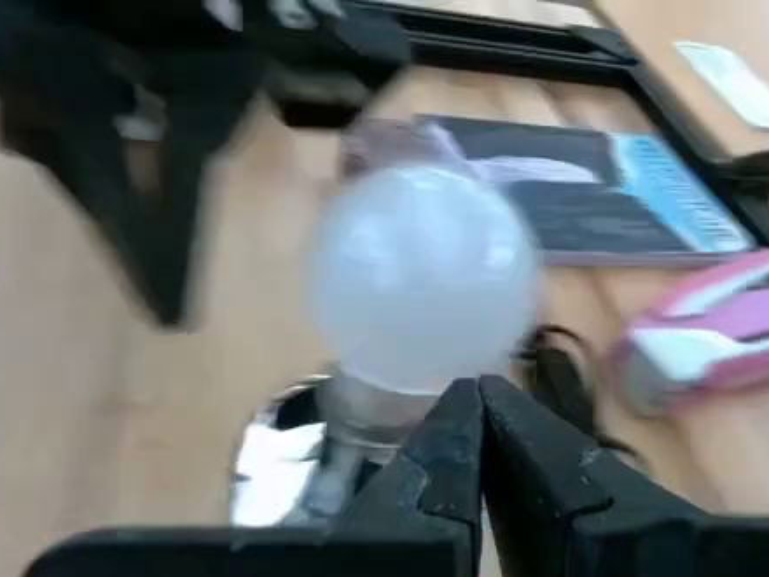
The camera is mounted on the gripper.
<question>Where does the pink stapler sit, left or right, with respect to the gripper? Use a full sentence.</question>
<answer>The pink stapler is positioned to the gripper's right.</answer>
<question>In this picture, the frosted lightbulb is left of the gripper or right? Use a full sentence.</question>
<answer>The frosted lightbulb is positioned to the gripper's left.</answer>
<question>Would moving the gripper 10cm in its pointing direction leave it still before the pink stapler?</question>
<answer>yes</answer>
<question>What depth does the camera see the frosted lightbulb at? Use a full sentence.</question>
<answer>Along the camera's viewing axis, the frosted lightbulb is 12.2cm out.</answer>
